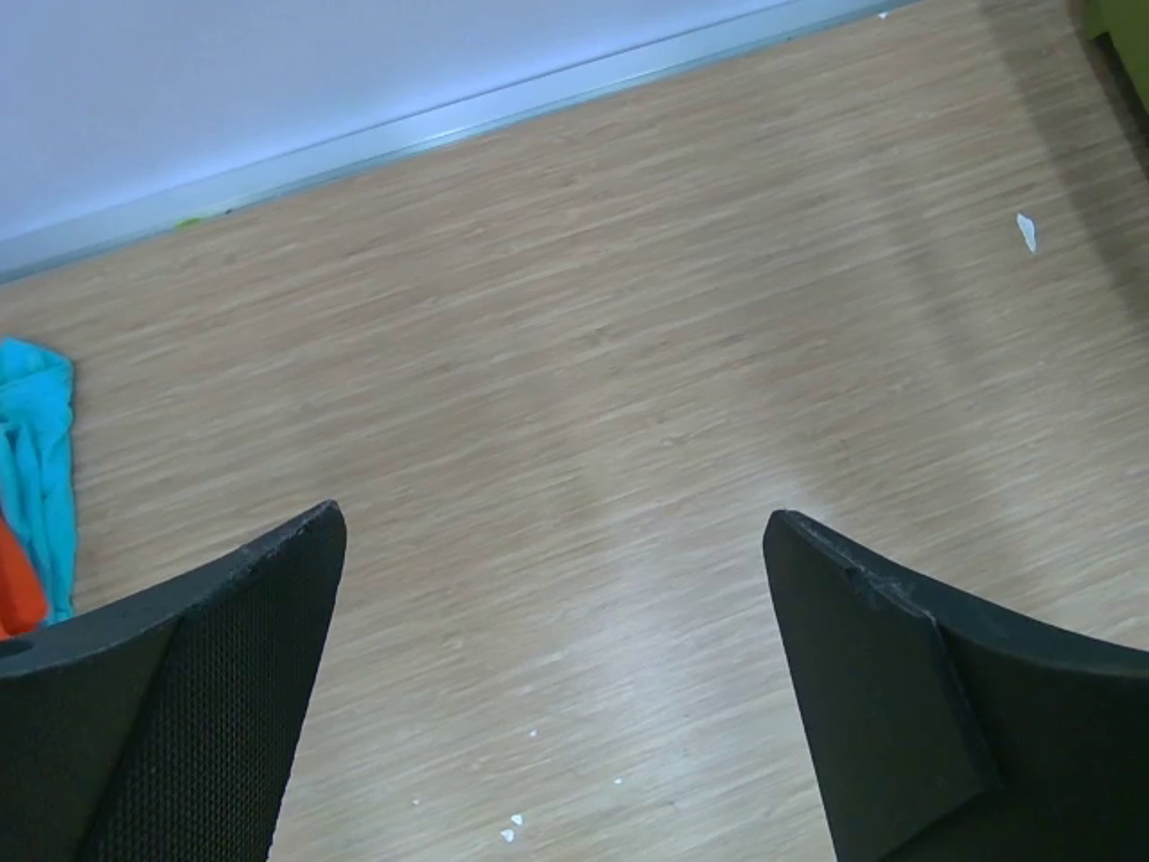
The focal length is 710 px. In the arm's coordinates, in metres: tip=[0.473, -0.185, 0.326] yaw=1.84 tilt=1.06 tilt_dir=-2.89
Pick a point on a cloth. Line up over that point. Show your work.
Cloth: at (38, 503)
Where the gripper would land: (554, 550)
Gap right in the picture ≈ -0.316 m
Gap up in the picture ≈ 0.027 m
Picture right, in the arm's axes = (cos(yaw), sin(yaw)) = (cos(1.84), sin(1.84)) = (-0.266, 0.964)
Picture up, in the arm's axes = (-sin(yaw), cos(yaw)) = (-0.964, -0.266)
Move = gap right × picture right + gap up × picture up = -0.316 × (-0.266, 0.964) + 0.027 × (-0.964, -0.266) = (0.058, -0.312) m
New position = tip + move = (0.473, -0.185) + (0.058, -0.312) = (0.531, -0.497) m
Length of the move = √(0.058² + (-0.312)²) = 0.317 m
Already lined up (within 0.02 m)? 0.317 ≥ 0.02, so no
